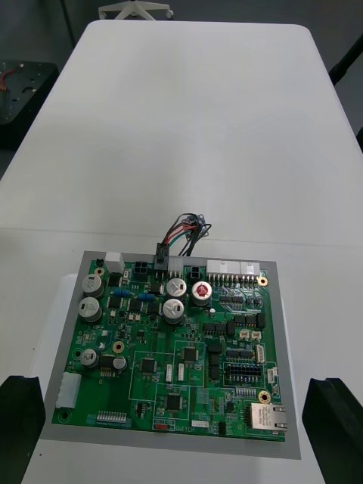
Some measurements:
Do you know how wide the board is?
About 0.173m
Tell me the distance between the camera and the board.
About 0.240m
